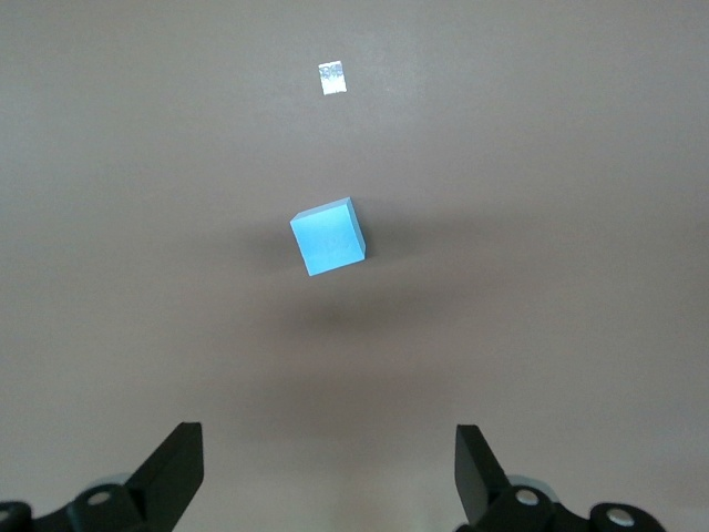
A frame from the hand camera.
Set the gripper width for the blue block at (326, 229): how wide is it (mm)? 64 millimetres, roughly.
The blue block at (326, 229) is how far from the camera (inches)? Roughly 17.1 inches from the viewpoint.
